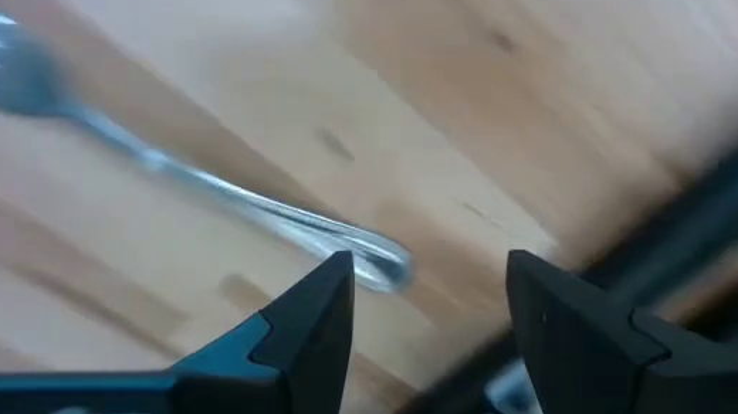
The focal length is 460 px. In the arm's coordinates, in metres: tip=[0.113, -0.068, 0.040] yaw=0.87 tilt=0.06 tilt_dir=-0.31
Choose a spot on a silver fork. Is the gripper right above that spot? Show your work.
Silver fork: at (4, 74)
Going straight down, the gripper lands at: (425, 188)
Offset right in the picture: about -0.126 m
Offset up in the picture: about 0.039 m
Picture right, in the arm's axes = (cos(yaw), sin(yaw)) = (cos(0.87), sin(0.87)) = (0.645, 0.764)
Picture up, in the arm's axes = (-sin(yaw), cos(yaw)) = (-0.764, 0.645)
Move = offset right * picture right + offset up * picture up = -0.126 * (0.645, 0.764) + 0.039 * (-0.764, 0.645) = (-0.111, -0.071) m
Target = tip + move = (0.113, -0.068) + (-0.111, -0.071) = (0.002, -0.139) m
Length of the move = sqrt((-0.111)^2 + (-0.071)^2) = 0.132 m
Lined up (within 0.02 m)? 0.132 >= 0.02, so no
